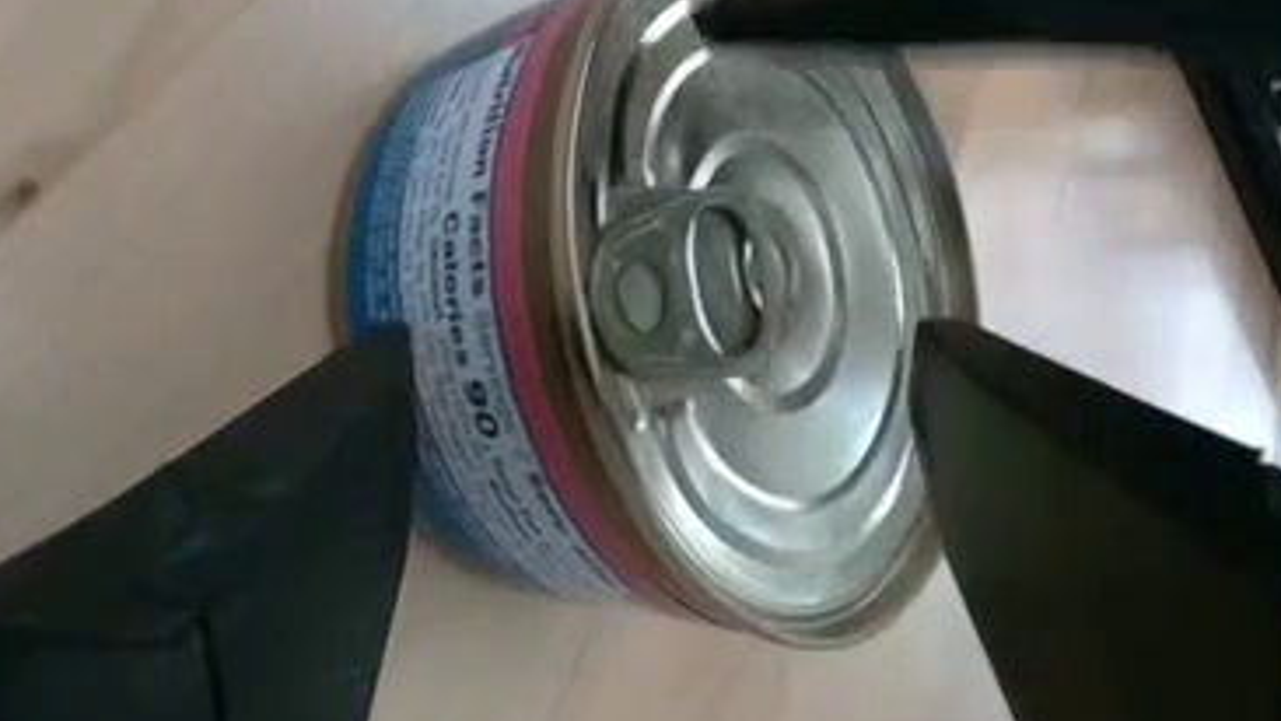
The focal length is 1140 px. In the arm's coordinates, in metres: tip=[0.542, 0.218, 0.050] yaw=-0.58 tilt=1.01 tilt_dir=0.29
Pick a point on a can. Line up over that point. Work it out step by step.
Can: pixel (659, 225)
Going straight down, the gripper lands at: (596, 400)
Gap right in the image ≈ 0.006 m
Gap up in the image ≈ 0.018 m
Image right, in the arm's axes = (cos(yaw), sin(yaw)) = (cos(-0.58), sin(-0.58)) = (0.836, -0.548)
Image up, in the arm's axes = (-sin(yaw), cos(yaw)) = (0.548, 0.836)
Move = gap right · image right + gap up · image up = 0.006 · (0.836, -0.548) + 0.018 · (0.548, 0.836) = (0.015, 0.012) m
Target = tip + move = (0.542, 0.218) + (0.015, 0.012) = (0.557, 0.230) m
Distance to move = √(0.015² + 0.012²) = 0.019 m
Already lined up (within 0.02 m)? 0.019 < 0.02, so yes
